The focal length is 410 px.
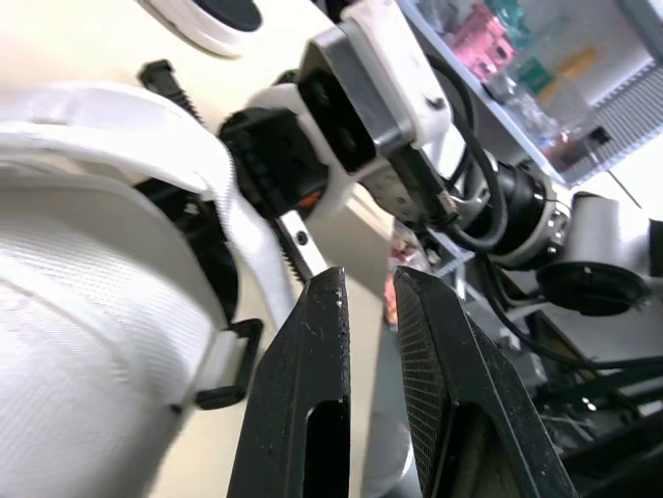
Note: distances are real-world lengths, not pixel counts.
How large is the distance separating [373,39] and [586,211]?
0.703ft

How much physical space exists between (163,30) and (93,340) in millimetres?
273

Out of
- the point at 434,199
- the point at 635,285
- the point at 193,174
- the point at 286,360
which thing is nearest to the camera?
the point at 286,360

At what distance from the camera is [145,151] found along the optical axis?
93 mm

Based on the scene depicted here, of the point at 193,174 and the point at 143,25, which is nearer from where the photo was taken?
the point at 193,174

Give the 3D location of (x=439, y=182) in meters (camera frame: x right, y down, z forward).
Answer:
(0.037, -0.024, 0.142)

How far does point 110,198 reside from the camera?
9.9cm

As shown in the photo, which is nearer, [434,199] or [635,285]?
[434,199]

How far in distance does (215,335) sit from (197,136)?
0.180 feet

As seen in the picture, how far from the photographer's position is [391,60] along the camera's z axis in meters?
0.123

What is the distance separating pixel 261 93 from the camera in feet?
0.603

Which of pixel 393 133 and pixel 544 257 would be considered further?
pixel 544 257

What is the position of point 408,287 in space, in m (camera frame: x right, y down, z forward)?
(0.016, 0.008, 0.087)

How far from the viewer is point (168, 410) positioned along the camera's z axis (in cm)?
9.9

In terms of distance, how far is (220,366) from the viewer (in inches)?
4.36

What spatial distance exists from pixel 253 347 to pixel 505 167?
0.212 m

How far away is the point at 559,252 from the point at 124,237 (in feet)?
0.841

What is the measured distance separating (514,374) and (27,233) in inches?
3.67

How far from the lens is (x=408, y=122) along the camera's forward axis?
4.98 inches

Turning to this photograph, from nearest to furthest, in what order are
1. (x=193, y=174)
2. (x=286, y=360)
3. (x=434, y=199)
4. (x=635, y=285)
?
1. (x=286, y=360)
2. (x=193, y=174)
3. (x=434, y=199)
4. (x=635, y=285)

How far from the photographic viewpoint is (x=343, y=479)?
61mm

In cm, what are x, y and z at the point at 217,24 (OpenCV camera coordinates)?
(-8.5, -16.5, 29.5)

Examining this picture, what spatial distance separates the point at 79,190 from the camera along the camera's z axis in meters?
0.094
